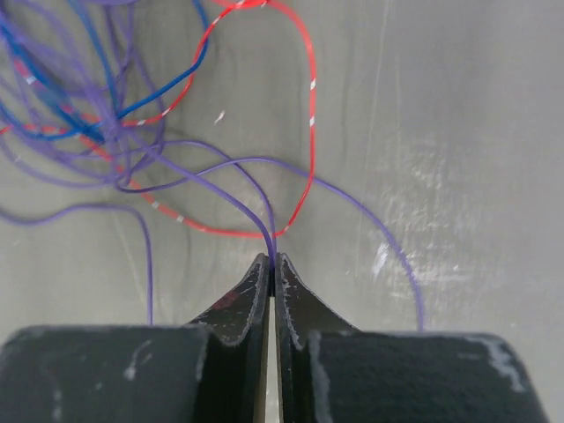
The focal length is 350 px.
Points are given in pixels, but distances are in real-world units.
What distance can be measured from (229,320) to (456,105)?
14.1cm

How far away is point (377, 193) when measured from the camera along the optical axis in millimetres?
169

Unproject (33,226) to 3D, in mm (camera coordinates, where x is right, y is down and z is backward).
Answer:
(-143, 7, -197)

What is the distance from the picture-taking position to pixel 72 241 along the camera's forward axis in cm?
19.6

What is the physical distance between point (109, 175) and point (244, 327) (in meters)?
0.146

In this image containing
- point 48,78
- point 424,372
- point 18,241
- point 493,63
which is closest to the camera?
point 424,372

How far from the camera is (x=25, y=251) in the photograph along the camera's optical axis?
0.659 feet

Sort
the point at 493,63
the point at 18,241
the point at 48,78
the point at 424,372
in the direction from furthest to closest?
the point at 18,241 > the point at 48,78 > the point at 493,63 > the point at 424,372

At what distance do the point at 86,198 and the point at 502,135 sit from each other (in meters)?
0.213

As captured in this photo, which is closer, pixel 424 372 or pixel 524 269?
pixel 424 372

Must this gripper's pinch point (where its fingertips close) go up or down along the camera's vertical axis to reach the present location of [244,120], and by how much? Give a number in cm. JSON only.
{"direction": "up", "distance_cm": 6.6}

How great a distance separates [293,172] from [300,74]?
0.046 meters

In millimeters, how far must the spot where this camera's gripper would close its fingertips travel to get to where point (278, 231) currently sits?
33

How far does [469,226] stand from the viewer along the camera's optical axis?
0.167 metres

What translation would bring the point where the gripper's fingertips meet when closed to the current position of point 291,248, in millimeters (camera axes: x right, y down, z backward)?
(9, -2, -32)

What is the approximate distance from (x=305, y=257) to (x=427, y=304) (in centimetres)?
6.8

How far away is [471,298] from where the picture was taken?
0.574 feet

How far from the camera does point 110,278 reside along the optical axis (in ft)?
0.649

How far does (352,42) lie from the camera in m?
0.156

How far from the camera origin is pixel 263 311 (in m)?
0.088

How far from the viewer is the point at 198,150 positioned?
17.5cm

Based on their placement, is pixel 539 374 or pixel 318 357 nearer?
pixel 318 357

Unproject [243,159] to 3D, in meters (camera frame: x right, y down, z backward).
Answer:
(-0.019, -0.028, -0.173)

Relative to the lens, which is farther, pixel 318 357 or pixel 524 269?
pixel 524 269

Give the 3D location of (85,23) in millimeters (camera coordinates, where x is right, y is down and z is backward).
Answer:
(-97, -94, -168)

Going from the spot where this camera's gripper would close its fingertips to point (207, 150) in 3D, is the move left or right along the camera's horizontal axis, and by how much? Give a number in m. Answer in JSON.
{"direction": "left", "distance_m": 0.034}
